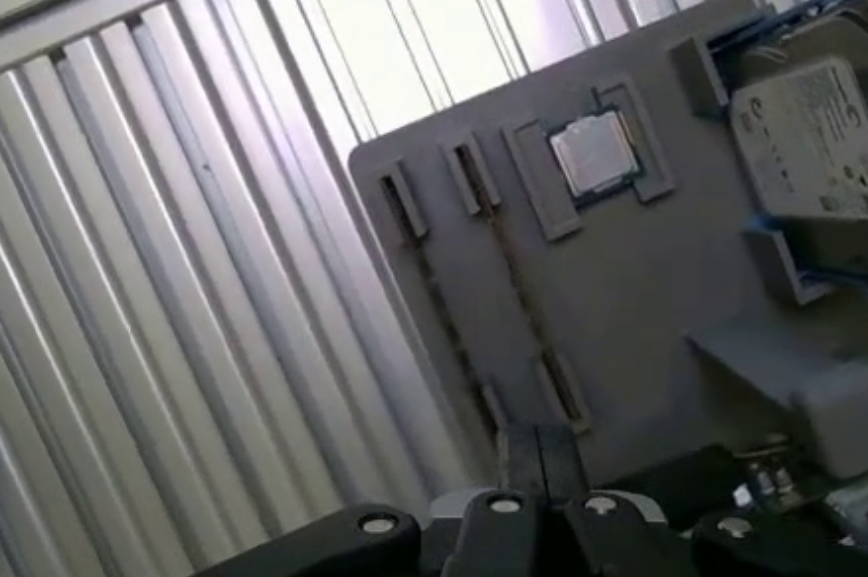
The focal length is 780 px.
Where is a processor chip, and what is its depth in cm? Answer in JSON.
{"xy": [594, 153], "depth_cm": 35.4}
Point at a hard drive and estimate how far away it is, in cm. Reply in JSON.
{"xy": [845, 157], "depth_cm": 27.2}
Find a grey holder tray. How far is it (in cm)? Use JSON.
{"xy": [637, 315], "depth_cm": 36.9}
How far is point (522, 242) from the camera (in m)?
0.365
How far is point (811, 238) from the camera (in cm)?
32.4
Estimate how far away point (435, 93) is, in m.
0.372
